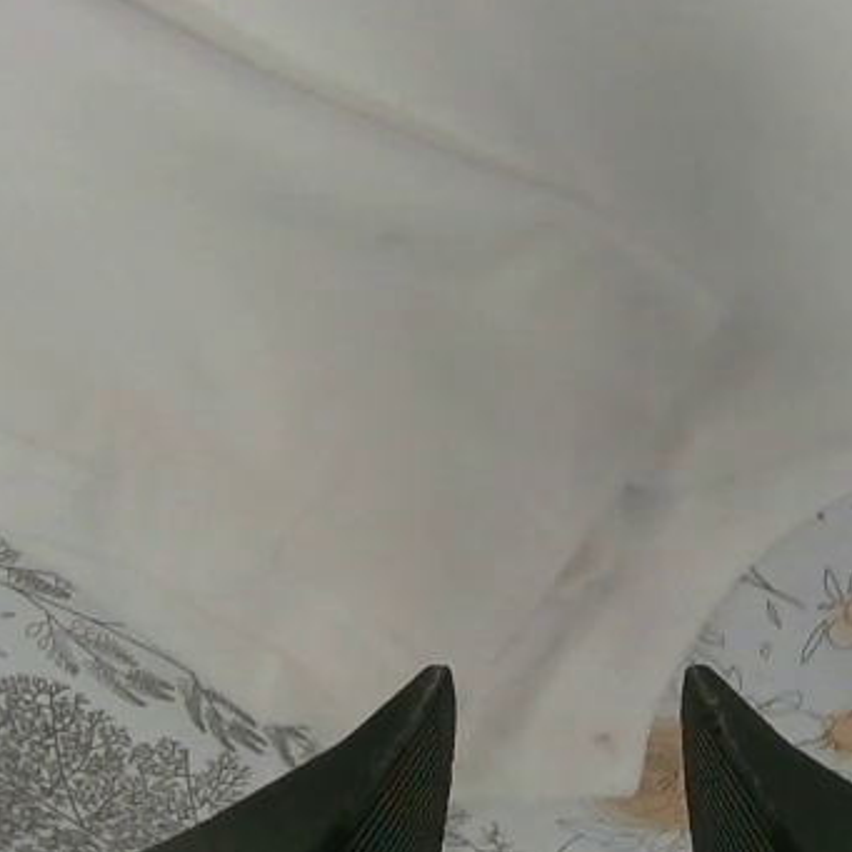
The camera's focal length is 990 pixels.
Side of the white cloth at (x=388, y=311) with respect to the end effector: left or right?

left

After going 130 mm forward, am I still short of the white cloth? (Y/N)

N.

